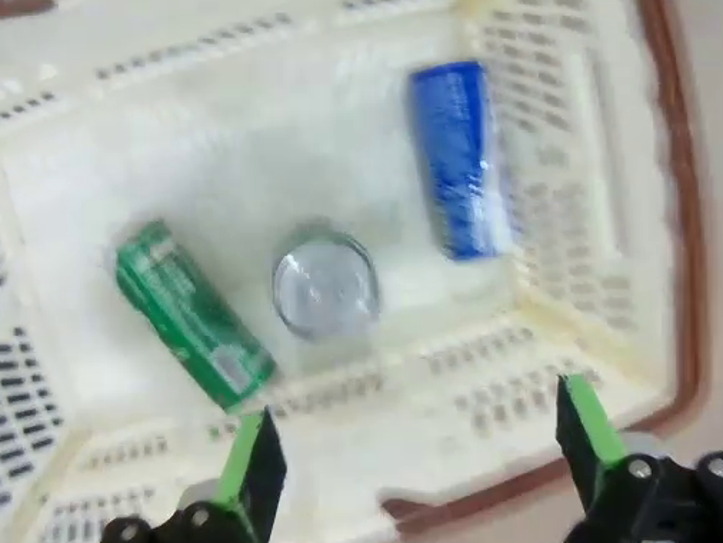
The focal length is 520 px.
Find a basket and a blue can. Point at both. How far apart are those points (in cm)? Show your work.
Basket: pixel (209, 87), depth ~ 33.0 cm
Blue can: pixel (453, 119), depth ~ 32.0 cm
Offset in the image plane ~ 16.9 cm
Depth offset = 33.0 - 32.0 = 1.0 cm
Total distance = sqrt(offset in the image plane**2 + depth offset**2) = sqrt(16.9**2 + 1.0**2) = 16.9 cm
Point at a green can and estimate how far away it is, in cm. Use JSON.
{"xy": [159, 276], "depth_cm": 30.2}
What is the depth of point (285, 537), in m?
0.199
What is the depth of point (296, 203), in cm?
35.8
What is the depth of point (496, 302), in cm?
40.1
